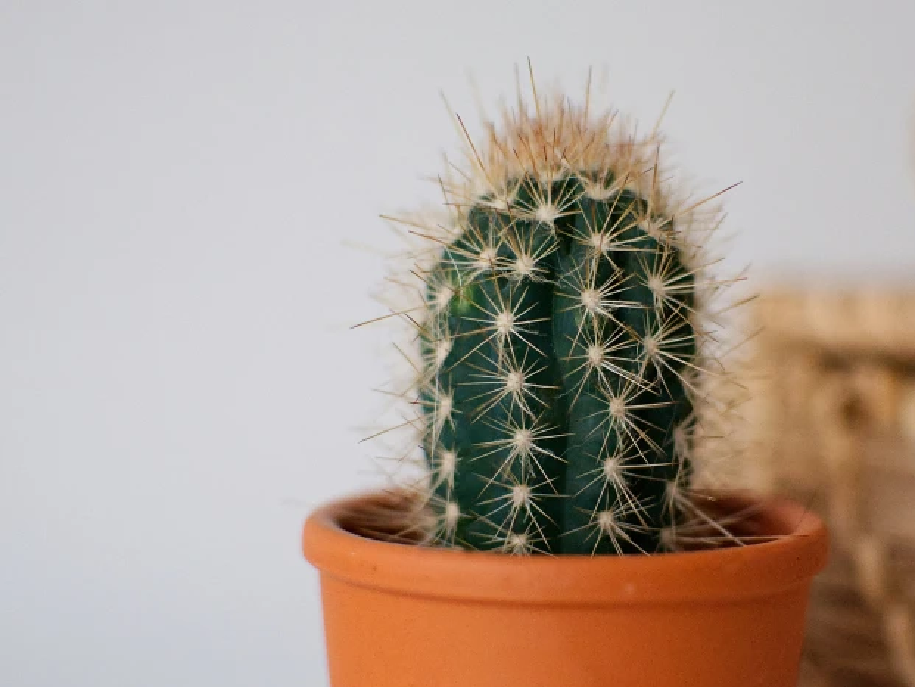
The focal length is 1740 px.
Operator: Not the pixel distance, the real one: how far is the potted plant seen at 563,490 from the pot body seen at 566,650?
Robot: 30mm
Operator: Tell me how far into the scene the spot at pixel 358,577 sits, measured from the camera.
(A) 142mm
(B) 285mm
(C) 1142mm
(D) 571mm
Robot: B
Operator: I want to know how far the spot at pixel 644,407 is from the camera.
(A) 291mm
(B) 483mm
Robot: A
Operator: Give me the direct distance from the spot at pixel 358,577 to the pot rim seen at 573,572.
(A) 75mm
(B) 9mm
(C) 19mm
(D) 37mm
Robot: D
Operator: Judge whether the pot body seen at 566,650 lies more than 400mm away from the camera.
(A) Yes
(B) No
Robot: B
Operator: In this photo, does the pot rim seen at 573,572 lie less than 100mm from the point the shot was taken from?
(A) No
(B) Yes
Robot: A
